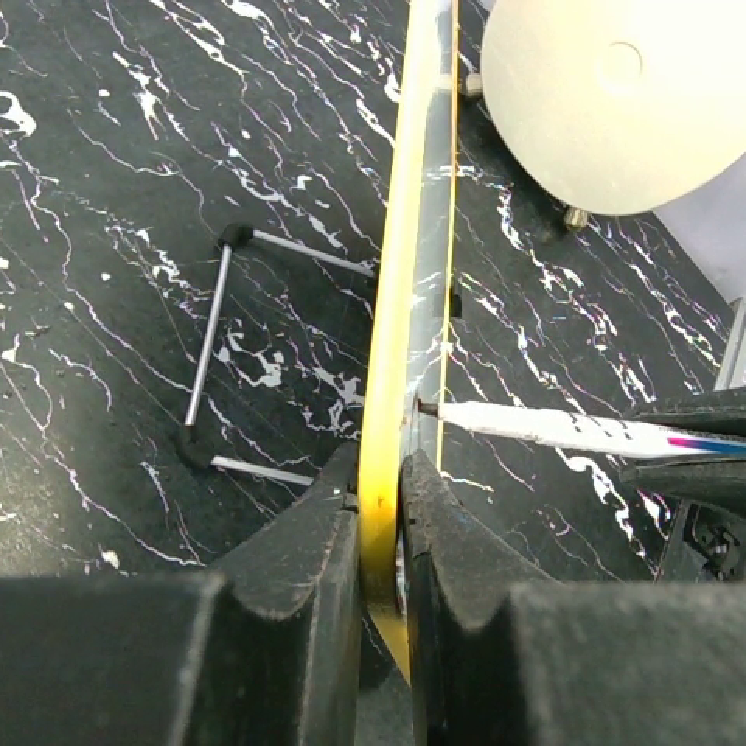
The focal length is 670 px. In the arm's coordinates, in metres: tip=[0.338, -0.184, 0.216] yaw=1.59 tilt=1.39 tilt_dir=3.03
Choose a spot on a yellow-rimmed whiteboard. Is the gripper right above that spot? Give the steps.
Yellow-rimmed whiteboard: at (411, 325)
Where the gripper would land: (127, 590)
Offset right in the picture ~ -0.013 m, after correcting for the viewing angle (in raw pixels, the point is right of the landing spot)
Offset up in the picture ~ 0.016 m
Picture right, in the arm's axes = (cos(yaw), sin(yaw)) = (cos(1.59), sin(1.59)) = (-0.019, 1.000)
Picture up, in the arm's axes = (-sin(yaw), cos(yaw)) = (-1.000, -0.019)
Move = offset right * picture right + offset up * picture up = -0.013 * (-0.019, 1.000) + 0.016 * (-1.000, -0.019) = (-0.016, -0.013) m
New position = tip + move = (0.338, -0.184) + (-0.016, -0.013) = (0.322, -0.197) m
Distance to move = sqrt((-0.016)**2 + (-0.013)**2) = 0.021 m
Lined up (within 0.02 m)? 0.021 >= 0.02, so no
